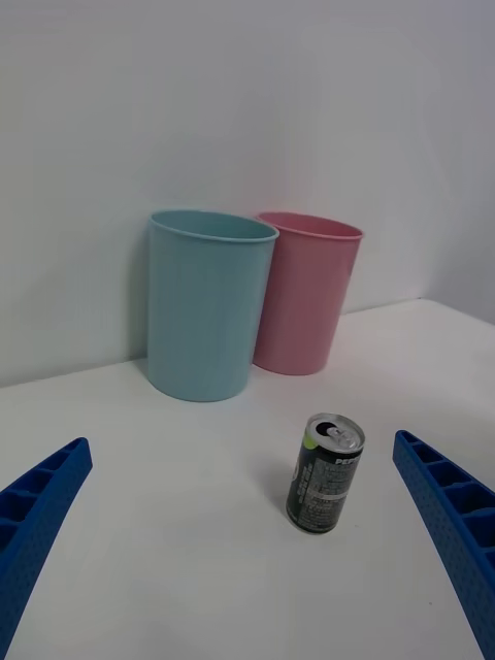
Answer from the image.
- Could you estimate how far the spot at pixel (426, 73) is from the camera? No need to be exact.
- 73 cm.
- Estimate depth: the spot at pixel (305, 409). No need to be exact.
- 56 cm.
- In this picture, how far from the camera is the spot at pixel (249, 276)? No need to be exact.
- 48 cm.
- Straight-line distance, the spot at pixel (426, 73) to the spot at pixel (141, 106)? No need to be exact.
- 55 cm.
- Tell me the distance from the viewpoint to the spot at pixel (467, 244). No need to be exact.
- 108 cm.
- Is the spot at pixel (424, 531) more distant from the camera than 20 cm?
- Yes.
